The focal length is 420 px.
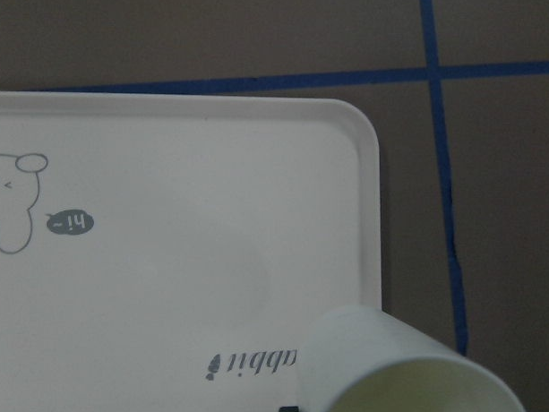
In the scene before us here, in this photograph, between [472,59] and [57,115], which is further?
[472,59]

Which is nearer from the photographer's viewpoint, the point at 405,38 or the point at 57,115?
the point at 57,115

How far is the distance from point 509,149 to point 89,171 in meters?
0.303

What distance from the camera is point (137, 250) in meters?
0.270

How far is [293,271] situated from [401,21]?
0.200 meters

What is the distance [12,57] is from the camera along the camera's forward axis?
268 millimetres

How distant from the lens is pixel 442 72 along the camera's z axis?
312mm

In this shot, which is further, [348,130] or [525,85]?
[525,85]

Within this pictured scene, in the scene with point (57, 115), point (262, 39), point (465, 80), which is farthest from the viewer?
point (465, 80)

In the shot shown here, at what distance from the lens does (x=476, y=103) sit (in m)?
0.315

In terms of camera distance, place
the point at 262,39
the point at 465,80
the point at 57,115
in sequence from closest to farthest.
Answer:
the point at 57,115 < the point at 262,39 < the point at 465,80

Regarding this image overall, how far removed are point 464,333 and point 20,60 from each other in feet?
1.175

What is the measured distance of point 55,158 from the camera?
0.266m

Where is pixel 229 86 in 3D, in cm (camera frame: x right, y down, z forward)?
(-3.1, -8.3, 28.8)

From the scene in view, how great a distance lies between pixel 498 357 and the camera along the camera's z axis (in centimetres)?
30.6

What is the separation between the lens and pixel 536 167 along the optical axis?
31.9 centimetres

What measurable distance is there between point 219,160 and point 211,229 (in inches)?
1.84

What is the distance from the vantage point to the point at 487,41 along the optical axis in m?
0.318

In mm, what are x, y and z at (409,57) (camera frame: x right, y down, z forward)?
(100, -110, 308)

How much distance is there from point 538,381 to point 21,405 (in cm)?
35.8

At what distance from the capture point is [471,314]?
30.5cm

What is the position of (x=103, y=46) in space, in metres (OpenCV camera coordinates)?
(-0.114, -0.107, 0.277)

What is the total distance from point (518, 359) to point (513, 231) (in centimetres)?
9.5
